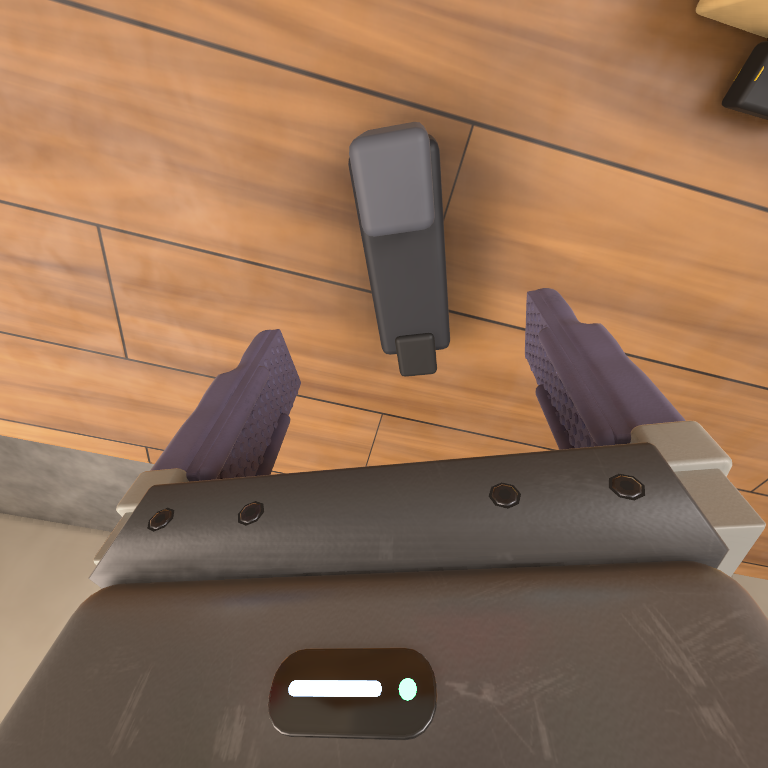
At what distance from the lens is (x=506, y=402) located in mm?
352

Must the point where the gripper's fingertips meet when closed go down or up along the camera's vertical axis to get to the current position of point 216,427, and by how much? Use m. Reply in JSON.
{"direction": "down", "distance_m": 0.029}

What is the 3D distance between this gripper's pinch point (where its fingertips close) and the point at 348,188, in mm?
152

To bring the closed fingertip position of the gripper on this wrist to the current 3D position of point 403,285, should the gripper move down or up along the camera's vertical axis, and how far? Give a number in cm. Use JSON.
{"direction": "up", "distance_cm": 4.6}

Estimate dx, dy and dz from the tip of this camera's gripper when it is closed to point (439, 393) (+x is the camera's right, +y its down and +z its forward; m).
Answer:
(0.044, 0.026, 0.197)

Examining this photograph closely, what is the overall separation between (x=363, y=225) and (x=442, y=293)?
0.241ft

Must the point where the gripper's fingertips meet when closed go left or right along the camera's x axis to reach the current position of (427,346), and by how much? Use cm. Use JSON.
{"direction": "right", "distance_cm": 2.3}

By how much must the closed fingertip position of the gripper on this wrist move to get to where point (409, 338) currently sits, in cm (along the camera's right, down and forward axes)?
(1.0, -1.4, 10.9)

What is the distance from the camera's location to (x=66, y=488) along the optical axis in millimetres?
1803

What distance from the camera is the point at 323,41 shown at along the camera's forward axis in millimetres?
207

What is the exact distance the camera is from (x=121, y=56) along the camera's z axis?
0.215 m

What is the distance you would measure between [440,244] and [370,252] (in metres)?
0.042

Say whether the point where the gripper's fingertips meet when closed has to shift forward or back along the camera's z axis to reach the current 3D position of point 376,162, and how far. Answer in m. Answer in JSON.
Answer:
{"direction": "forward", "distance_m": 0.022}

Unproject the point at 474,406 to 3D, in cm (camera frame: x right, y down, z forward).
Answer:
(8.6, 2.1, 35.6)

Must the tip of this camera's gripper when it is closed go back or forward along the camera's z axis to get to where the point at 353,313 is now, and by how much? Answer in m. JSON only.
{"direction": "forward", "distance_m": 0.153}

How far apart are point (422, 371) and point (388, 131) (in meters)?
0.151

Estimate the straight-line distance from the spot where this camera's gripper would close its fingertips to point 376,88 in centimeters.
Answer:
16.7

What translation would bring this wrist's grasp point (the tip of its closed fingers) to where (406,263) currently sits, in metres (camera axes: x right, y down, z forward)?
(0.006, -0.057, 0.080)

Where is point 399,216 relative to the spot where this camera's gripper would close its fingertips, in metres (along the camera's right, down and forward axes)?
(0.000, -0.066, 0.036)

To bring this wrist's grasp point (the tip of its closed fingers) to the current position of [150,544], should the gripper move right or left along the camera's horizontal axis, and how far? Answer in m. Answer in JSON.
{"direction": "left", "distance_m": 0.048}
